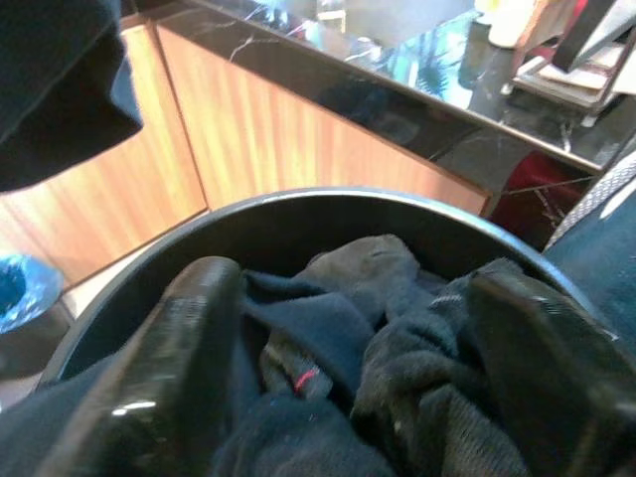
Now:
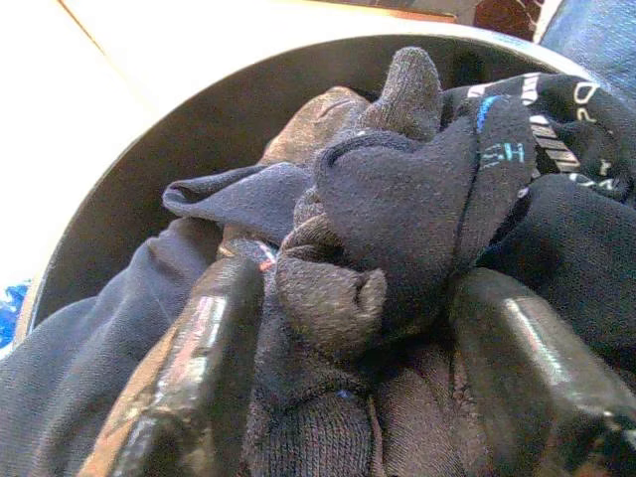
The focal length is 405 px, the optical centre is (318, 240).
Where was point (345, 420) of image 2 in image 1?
out of view
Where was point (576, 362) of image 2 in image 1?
on the gripper
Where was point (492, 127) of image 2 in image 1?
hidden
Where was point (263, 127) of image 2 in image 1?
[321, 245]
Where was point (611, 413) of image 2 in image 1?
on the gripper
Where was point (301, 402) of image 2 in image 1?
out of view
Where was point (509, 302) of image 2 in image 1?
on the gripper
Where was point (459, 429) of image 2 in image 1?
out of view
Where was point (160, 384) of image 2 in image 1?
on the gripper
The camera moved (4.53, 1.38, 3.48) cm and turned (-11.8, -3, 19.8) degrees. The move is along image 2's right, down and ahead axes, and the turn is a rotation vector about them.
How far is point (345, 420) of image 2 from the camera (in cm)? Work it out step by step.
Match in image 1: out of view, so can't triangulate
Depth ~ 10.0 cm
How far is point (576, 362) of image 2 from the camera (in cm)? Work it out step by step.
Match in image 1: it moves with the camera, so can't triangulate
Depth ~ 6.2 cm
